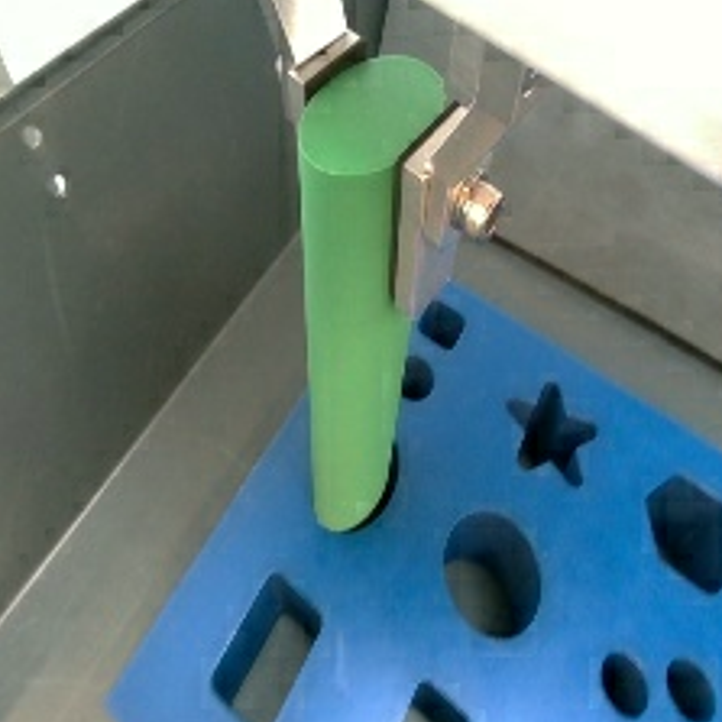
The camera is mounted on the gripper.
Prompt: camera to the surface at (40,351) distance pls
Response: Depth: 24.3 centimetres.

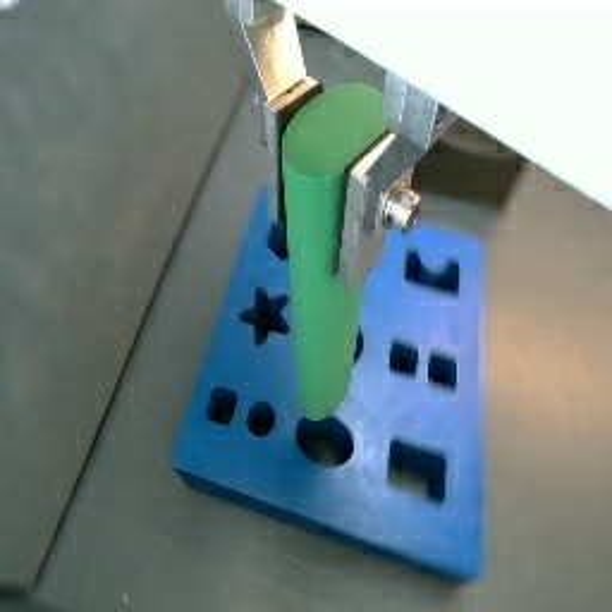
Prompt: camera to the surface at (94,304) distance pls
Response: Depth: 35.0 centimetres.

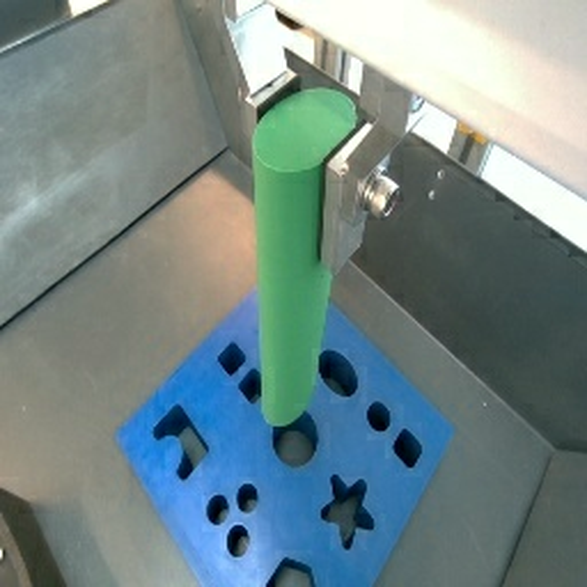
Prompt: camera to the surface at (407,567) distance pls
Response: Depth: 33.4 centimetres.

